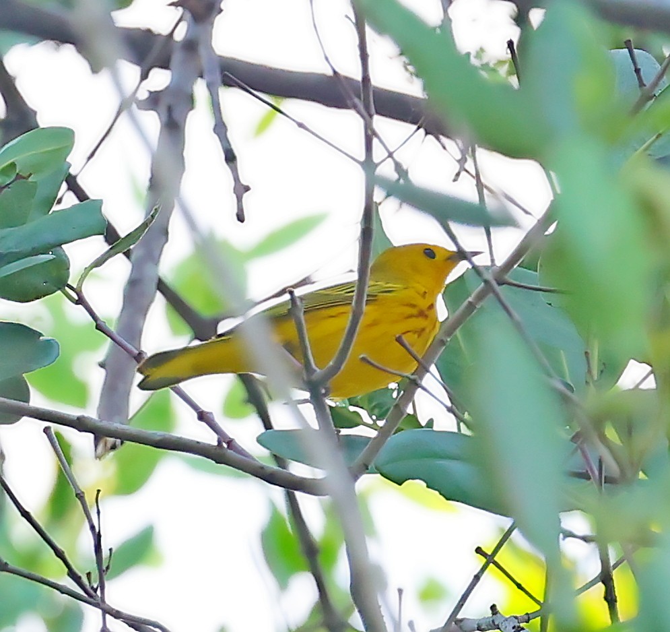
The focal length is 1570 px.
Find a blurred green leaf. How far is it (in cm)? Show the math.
Pixel: (518, 425)
Endpoints: (492, 314), (551, 564)
Size in pixels = √((551 − 492)² + (564 − 314)²) = 257 px
Physical size ≈ 6.4 cm
Depth = focal length × physical size / size in pixels = 1570 × 6.4 / 257 = 39.1 cm
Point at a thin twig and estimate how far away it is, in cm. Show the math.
Pixel: (216, 107)
Endpoints: (212, 4), (242, 220)
Size in pixels = √((242 − 212)² + (220 − 4)²) = 218 px
Physical size ≈ 10.0 cm
Depth = focal length × physical size / size in pixels = 1570 × 10.0 / 218 = 72.0 cm
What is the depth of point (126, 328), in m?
0.761
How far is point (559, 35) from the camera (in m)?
0.412
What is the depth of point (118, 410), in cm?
73.0
